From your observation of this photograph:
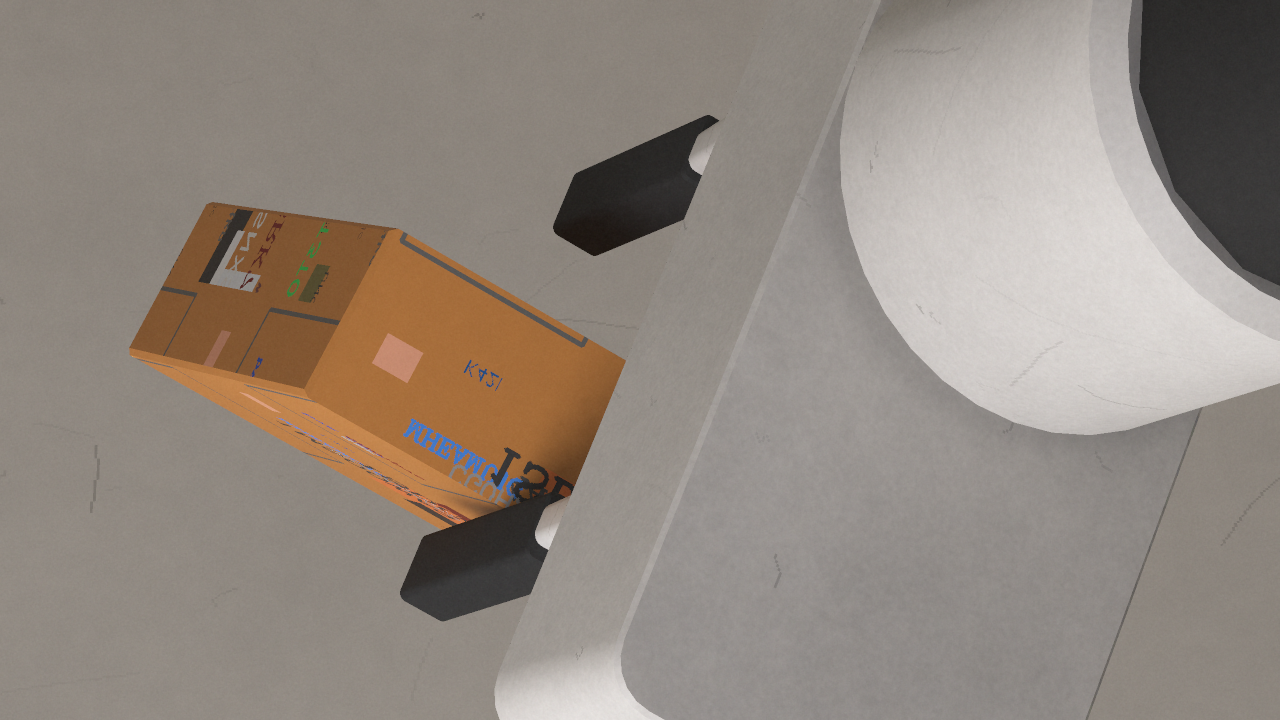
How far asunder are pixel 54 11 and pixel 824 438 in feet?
2.544

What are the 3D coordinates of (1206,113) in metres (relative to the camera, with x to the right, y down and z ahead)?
(0.059, -0.026, 0.619)

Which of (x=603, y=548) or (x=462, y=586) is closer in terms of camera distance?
(x=603, y=548)

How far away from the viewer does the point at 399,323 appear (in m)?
0.778

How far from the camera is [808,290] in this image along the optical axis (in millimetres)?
675

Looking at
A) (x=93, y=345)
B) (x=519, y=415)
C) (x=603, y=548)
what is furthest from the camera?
(x=93, y=345)

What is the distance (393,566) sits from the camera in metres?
1.282

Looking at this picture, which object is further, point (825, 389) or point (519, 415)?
point (519, 415)

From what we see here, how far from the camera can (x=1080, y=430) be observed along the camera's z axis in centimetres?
68.2

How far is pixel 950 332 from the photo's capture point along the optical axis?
668 mm

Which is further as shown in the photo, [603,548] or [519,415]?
[519,415]

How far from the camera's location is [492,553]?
77.8cm

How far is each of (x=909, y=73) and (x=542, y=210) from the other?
0.705 metres

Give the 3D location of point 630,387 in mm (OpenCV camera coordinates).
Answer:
(-1, 3, 691)

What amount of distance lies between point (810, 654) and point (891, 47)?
0.069 metres

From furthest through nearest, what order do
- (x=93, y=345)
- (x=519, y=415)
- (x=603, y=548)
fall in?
1. (x=93, y=345)
2. (x=519, y=415)
3. (x=603, y=548)

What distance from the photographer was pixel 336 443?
821 millimetres

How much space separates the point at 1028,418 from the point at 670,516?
1.78 inches

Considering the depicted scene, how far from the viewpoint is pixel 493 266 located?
4.442ft

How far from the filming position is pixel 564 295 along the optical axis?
4.416 feet

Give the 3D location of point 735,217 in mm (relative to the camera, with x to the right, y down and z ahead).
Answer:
(11, -16, 690)

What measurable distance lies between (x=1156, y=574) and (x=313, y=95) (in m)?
0.249

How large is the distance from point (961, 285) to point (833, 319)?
2.1 centimetres
